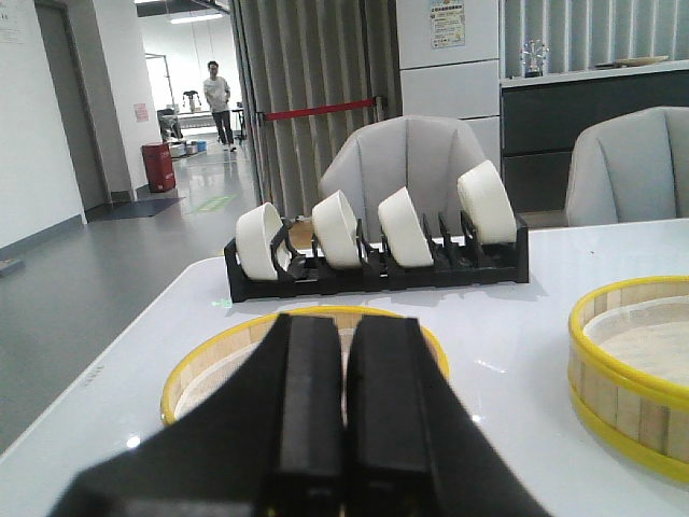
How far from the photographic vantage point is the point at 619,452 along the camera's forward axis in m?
0.381

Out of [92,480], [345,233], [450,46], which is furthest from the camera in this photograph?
[450,46]

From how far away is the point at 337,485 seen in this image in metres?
0.072

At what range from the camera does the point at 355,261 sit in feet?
2.367

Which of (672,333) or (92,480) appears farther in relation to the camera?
(672,333)

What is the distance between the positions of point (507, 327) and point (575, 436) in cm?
18.5

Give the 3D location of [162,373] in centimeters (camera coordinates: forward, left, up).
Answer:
(56.6, 19.6, -14.8)

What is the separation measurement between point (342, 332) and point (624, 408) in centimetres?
24.8

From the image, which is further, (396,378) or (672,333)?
(672,333)

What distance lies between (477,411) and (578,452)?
0.274ft

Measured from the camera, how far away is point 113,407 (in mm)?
510

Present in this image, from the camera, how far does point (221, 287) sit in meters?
0.800

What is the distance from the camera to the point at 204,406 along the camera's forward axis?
0.080 metres

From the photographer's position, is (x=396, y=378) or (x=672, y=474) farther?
(x=672, y=474)

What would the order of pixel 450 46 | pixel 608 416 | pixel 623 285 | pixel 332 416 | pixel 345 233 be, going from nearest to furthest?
pixel 332 416 → pixel 608 416 → pixel 623 285 → pixel 345 233 → pixel 450 46

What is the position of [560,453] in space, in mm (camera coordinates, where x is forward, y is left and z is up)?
(389, -157, -160)

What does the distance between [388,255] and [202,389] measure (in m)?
0.350

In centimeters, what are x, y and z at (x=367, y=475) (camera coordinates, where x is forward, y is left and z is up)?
(7.1, -0.3, -3.2)

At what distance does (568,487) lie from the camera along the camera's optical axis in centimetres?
35.7

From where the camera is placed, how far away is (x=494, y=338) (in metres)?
0.565

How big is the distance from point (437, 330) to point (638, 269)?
311mm

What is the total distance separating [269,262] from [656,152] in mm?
822

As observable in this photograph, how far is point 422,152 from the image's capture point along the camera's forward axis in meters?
1.582
